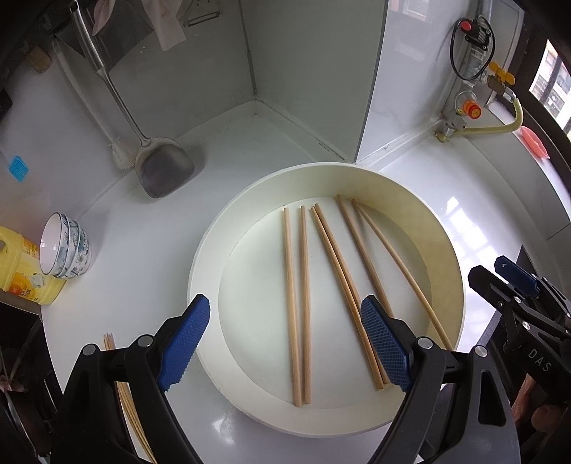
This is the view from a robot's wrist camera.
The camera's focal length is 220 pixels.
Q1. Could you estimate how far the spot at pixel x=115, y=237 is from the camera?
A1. approx. 320 mm

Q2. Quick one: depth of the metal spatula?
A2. approx. 292 mm

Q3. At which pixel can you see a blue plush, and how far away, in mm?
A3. can't see any blue plush

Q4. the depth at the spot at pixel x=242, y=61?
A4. approx. 303 mm

